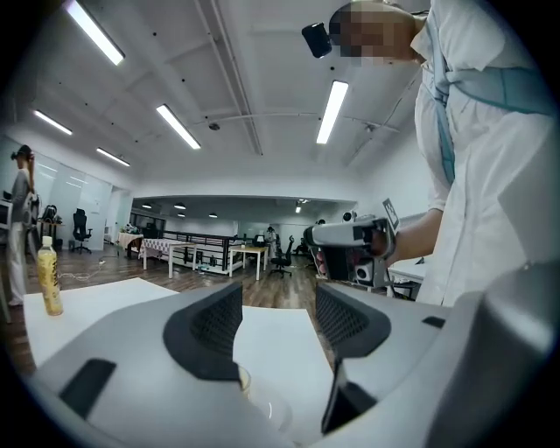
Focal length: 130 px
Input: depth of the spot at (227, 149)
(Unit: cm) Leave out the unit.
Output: 325
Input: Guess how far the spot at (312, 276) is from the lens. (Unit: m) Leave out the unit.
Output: 3.53
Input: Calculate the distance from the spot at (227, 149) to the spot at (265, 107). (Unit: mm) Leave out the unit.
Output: 1726
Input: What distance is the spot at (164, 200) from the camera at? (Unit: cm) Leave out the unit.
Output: 473
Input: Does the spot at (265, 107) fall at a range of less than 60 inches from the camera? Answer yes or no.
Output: No.
